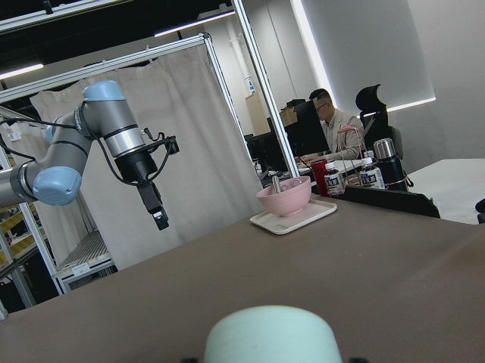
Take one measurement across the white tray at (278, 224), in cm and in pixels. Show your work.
Actual size ≈ 26.8 cm
Opposite edges: (260, 226), (336, 207)
Size in the image = √((336 − 260)² + (226 − 207)²) = 78 px
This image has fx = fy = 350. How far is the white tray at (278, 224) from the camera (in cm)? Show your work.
Distance = focal length × actual size / size in the image = 350 × 26.8 / 78 = 120.3 cm
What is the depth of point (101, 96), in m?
0.706
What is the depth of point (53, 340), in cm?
86.4
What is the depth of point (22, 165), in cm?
68.3
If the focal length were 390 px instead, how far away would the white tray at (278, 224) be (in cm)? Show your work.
Distance = focal length × actual size / size in the image = 390 × 26.8 / 78 = 134.0 cm
